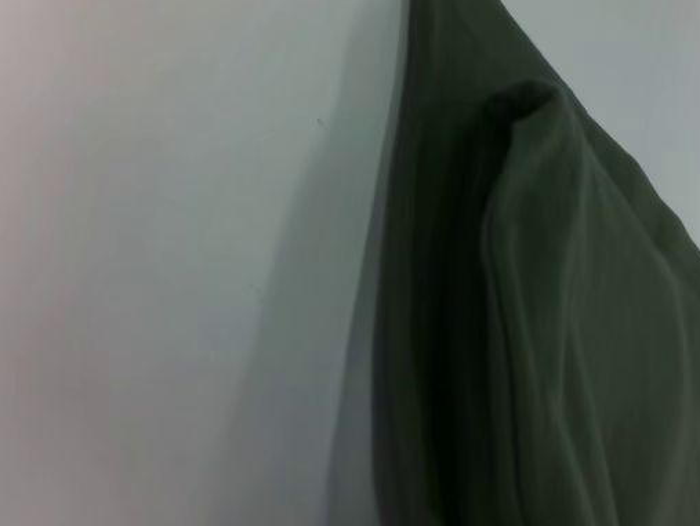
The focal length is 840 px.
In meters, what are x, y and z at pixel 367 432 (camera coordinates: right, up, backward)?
(0.004, -0.039, -0.193)

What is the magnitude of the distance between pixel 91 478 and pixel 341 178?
0.295 feet

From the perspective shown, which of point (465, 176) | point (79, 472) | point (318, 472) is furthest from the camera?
point (465, 176)

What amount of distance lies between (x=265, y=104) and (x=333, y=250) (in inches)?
1.43

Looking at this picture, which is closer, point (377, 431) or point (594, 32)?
point (377, 431)

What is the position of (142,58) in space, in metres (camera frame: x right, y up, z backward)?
(-0.039, 0.038, -0.158)

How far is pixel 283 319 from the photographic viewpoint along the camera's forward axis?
17.7 centimetres

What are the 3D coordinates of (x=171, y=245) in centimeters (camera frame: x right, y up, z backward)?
(-3.3, 0.3, -15.8)

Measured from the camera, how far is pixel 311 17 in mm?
198

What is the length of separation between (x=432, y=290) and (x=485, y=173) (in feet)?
0.124

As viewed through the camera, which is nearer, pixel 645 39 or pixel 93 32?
pixel 93 32

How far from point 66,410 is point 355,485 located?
0.239 ft

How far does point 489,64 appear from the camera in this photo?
0.248 m

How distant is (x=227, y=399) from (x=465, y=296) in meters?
0.072

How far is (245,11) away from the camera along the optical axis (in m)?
0.181

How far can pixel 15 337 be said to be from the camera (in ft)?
0.435

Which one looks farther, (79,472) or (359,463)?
(359,463)

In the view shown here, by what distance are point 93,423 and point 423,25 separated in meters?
0.142

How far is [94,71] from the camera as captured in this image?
150 mm

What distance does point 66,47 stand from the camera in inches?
5.76

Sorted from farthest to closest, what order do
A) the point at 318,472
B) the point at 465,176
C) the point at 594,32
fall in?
the point at 594,32, the point at 465,176, the point at 318,472

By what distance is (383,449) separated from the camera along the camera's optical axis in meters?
0.196

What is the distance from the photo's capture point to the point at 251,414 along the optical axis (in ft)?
0.549
